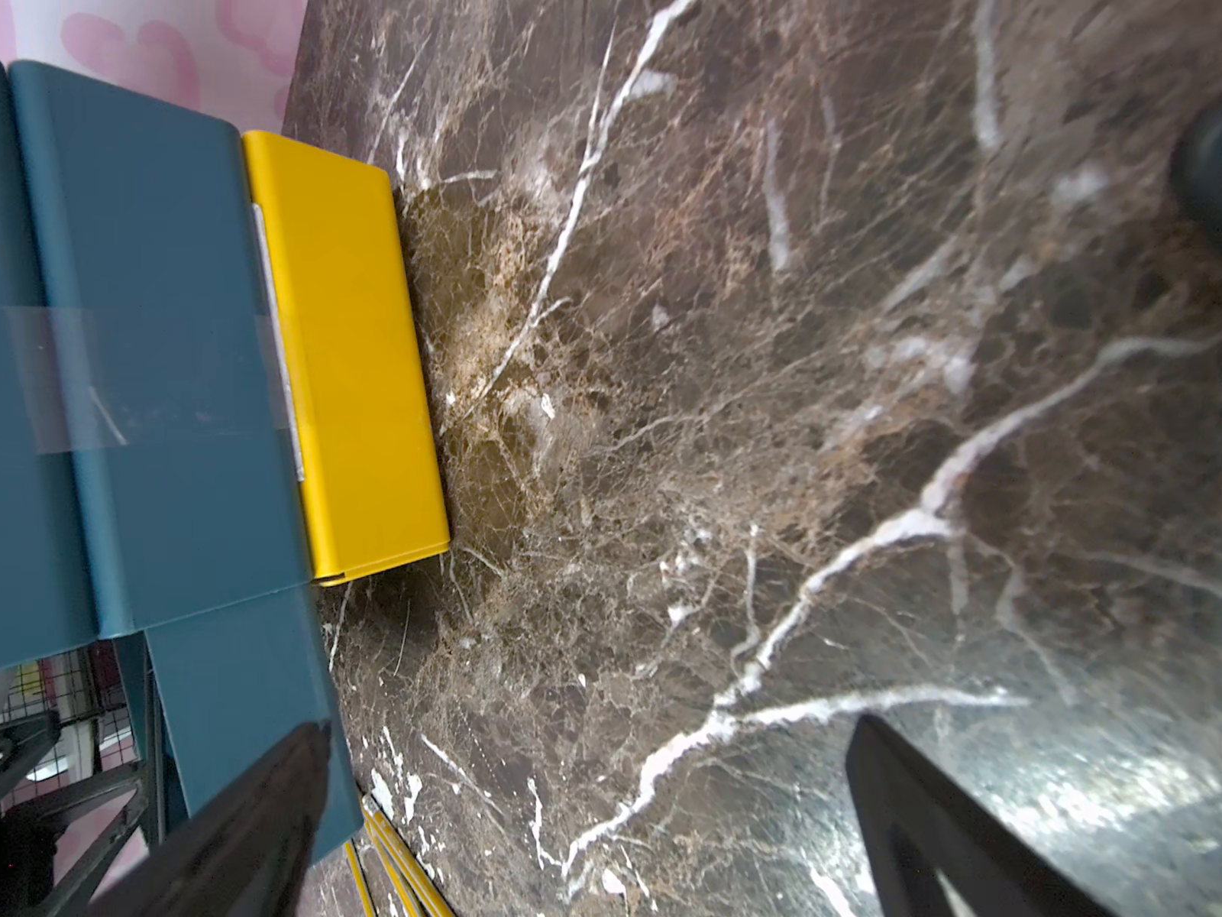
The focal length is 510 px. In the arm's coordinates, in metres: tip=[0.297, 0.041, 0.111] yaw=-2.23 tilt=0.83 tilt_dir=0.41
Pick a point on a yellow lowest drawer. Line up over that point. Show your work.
Yellow lowest drawer: at (366, 466)
Going straight down, the gripper lands at: (794, 603)
Offset right in the picture ≈ -0.182 m
Offset up in the picture ≈ 0.031 m
Picture right, in the arm's axes = (cos(yaw), sin(yaw)) = (cos(-2.23), sin(-2.23)) = (-0.612, -0.790)
Picture up, in the arm's axes = (-sin(yaw), cos(yaw)) = (0.790, -0.612)
Move = offset right · picture right + offset up · picture up = -0.182 · (-0.612, -0.790) + 0.031 · (0.790, -0.612) = (0.136, 0.125) m
Target = tip + move = (0.297, 0.041) + (0.136, 0.125) = (0.433, 0.166) m
Length of the move = √(0.136² + 0.125²) = 0.185 m
Lined up before moving (within 0.02 m)? 0.185 ≥ 0.02, so no
